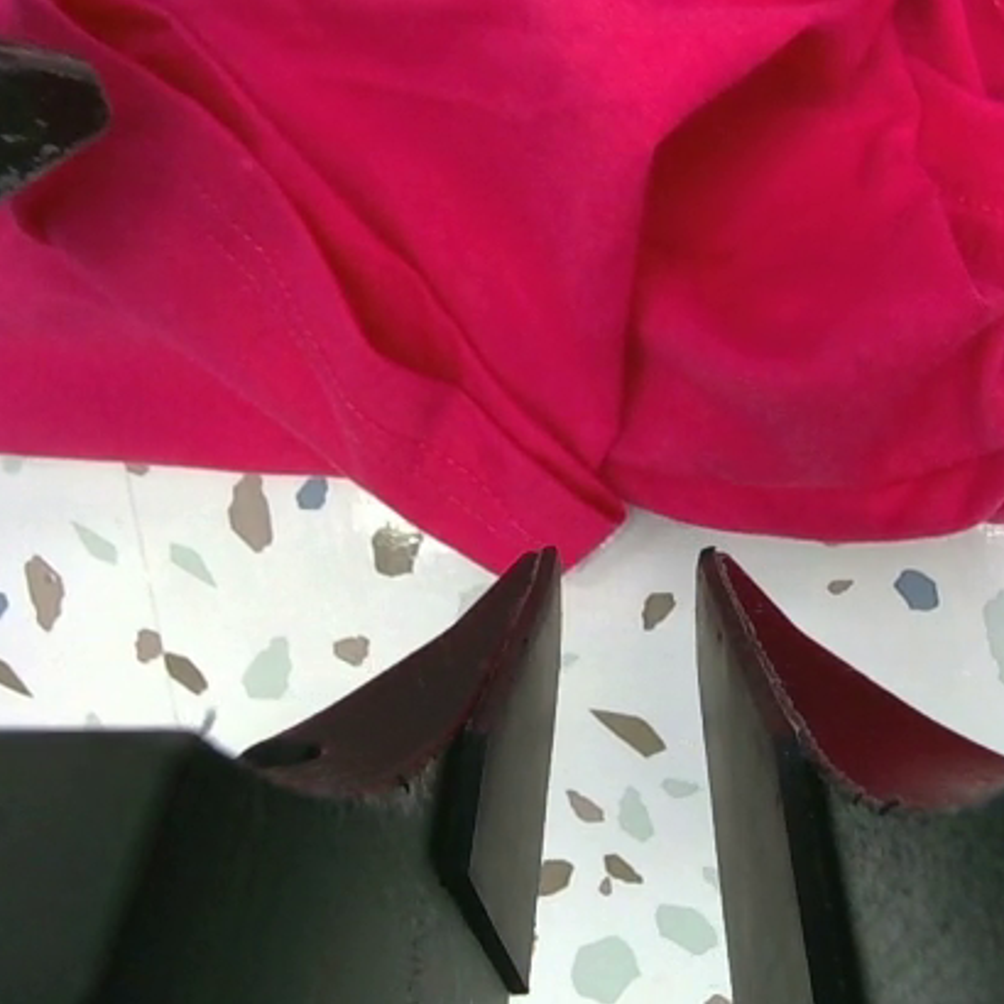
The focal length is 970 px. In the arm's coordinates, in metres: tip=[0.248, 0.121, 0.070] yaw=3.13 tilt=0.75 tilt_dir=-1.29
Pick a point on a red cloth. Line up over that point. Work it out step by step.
Red cloth: at (530, 194)
Going straight down, the gripper lands at: (688, 513)
Offset right in the picture: about -0.025 m
Offset up in the picture: about 0.061 m
Picture right, in the arm's axes = (cos(yaw), sin(yaw)) = (cos(3.13), sin(3.13)) = (-1.000, 0.012)
Picture up, in the arm's axes = (-sin(yaw), cos(yaw)) = (-0.012, -1.000)
Move = offset right * picture right + offset up * picture up = -0.025 * (-1.000, 0.012) + 0.061 * (-0.012, -1.000) = (0.024, -0.061) m
Goal = tip + move = (0.248, 0.121) + (0.024, -0.061) = (0.272, 0.060) m
Distance to move = sqrt(0.024^2 + (-0.061)^2) = 0.066 m
Lined up before moving (within 0.02 m)? 0.066 >= 0.02, so no
